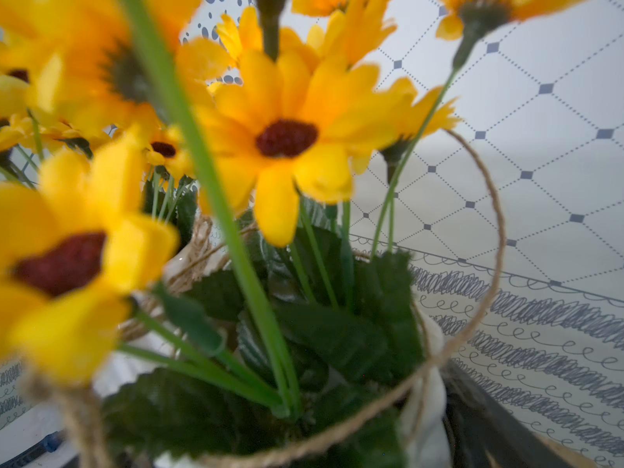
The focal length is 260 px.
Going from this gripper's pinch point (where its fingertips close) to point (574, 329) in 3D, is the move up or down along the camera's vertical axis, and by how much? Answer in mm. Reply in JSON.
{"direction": "down", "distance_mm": 26}

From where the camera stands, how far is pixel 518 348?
0.263 m

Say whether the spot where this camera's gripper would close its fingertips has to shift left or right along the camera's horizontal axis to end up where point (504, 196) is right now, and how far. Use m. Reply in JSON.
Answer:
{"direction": "right", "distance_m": 0.160}

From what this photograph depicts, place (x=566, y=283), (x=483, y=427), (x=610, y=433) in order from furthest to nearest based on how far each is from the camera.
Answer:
(x=610, y=433) > (x=566, y=283) > (x=483, y=427)

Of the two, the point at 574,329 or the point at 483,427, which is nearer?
the point at 483,427

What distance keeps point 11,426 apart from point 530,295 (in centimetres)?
80.2

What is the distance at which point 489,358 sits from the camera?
0.287 m

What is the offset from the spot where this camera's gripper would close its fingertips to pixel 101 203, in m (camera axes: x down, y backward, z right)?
(-0.055, 0.041, -0.043)

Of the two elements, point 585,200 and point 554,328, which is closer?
point 585,200

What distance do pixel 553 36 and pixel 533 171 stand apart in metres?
0.081

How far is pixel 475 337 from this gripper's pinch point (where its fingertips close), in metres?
0.265

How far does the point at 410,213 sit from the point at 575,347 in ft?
0.567

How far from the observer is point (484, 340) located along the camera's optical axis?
0.283m

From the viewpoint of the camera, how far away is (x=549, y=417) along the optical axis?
0.896 feet

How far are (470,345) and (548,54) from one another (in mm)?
256

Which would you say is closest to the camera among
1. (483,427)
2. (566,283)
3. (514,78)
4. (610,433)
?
(483,427)

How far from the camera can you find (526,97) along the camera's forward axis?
0.187 metres

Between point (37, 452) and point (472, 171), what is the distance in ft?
2.286

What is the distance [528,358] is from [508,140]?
0.199m

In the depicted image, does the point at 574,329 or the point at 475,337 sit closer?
the point at 574,329

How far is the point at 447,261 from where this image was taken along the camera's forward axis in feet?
0.891

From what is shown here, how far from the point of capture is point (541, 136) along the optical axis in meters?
0.191

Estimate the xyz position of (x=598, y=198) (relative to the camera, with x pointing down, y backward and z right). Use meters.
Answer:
(-0.023, -0.186, 0.199)

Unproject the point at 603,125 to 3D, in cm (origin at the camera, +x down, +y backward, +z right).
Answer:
(-6.5, -17.1, 18.7)

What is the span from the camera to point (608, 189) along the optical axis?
18.2 centimetres

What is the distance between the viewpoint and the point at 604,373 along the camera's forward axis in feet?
0.746

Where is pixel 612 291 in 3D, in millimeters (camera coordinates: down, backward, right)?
(40, -202, 225)
